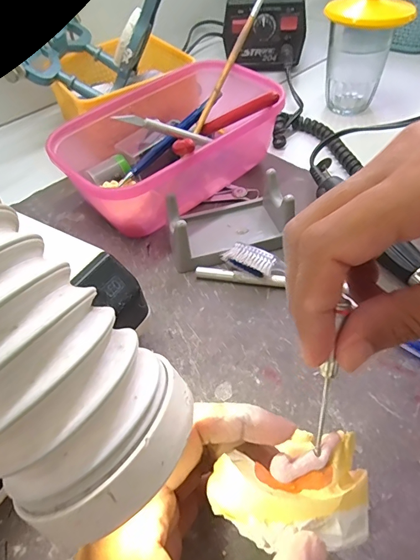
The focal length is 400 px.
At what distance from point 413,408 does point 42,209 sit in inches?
13.05

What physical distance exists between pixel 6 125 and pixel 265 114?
1.052 ft

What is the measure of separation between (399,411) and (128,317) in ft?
0.537

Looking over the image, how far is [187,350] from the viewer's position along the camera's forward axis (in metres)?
0.260

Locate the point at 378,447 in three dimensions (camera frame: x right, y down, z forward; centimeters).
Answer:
(9.1, 9.0, 21.4)

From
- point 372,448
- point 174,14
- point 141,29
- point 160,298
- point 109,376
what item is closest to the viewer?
point 109,376

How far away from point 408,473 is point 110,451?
0.171 meters

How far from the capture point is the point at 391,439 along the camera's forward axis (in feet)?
0.712

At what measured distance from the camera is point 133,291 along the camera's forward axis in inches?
9.05

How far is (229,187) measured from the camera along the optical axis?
36.4 cm

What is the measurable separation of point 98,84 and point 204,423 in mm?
435

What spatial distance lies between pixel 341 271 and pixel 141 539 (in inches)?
4.22

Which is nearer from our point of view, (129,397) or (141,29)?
(129,397)

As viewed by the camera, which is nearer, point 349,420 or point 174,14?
point 349,420

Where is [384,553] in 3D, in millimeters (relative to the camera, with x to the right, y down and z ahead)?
(81, 126, 184)

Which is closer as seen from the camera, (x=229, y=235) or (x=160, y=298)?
(x=160, y=298)

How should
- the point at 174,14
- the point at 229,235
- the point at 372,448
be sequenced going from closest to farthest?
the point at 372,448 → the point at 229,235 → the point at 174,14

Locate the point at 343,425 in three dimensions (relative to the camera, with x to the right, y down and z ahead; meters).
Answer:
(0.075, 0.082, 0.223)

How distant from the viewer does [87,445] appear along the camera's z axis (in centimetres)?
10.7

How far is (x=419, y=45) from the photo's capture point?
0.534m

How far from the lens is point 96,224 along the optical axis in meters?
0.346

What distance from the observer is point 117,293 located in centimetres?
22.2

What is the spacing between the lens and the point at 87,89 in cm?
40.5
